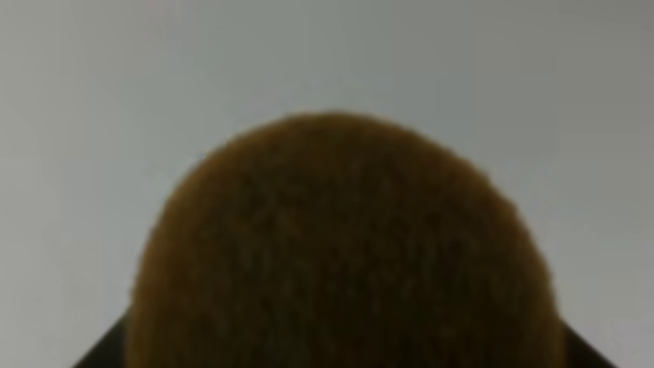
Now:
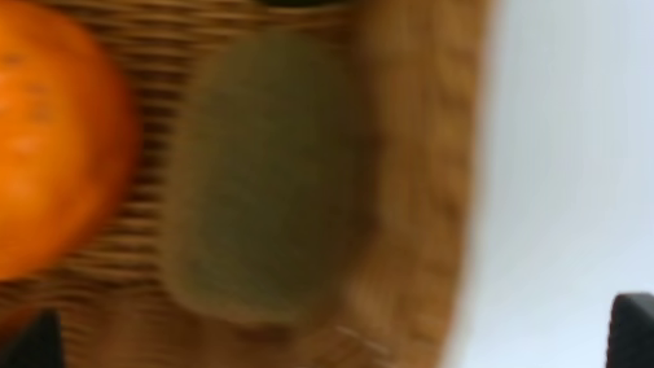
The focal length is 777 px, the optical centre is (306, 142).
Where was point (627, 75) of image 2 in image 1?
out of view
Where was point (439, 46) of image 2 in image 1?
out of view
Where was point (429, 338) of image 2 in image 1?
out of view
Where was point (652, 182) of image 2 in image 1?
out of view
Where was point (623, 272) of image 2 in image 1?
out of view
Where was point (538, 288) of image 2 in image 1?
out of view
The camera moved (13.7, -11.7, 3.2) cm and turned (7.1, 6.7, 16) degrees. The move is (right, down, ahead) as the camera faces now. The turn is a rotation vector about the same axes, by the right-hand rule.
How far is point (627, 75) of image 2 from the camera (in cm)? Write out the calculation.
Same point in image 1: out of view, so can't triangulate
Depth ~ 26.4 cm
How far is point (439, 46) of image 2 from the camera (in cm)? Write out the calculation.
Same point in image 1: out of view, so can't triangulate
Depth ~ 21.1 cm
